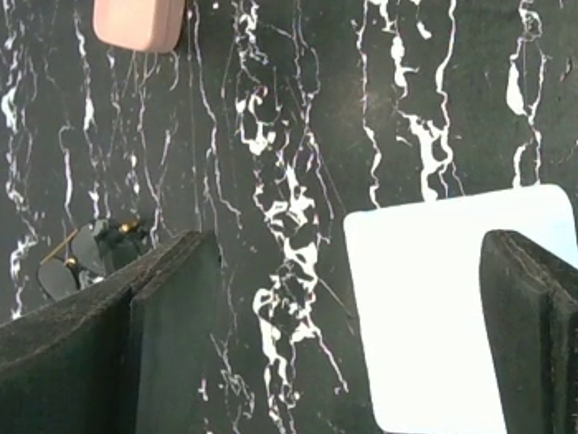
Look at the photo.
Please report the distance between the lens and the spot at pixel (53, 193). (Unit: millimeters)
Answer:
around 607 millimeters
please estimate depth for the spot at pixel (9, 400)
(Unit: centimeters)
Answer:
around 7.2 centimeters
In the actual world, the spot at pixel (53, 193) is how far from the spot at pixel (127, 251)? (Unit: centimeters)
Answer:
around 11.5 centimeters
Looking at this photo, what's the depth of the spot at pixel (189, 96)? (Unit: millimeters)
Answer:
around 479 millimeters
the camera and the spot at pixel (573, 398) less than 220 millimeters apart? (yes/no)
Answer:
yes
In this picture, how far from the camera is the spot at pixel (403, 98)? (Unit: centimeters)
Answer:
around 36.6 centimeters
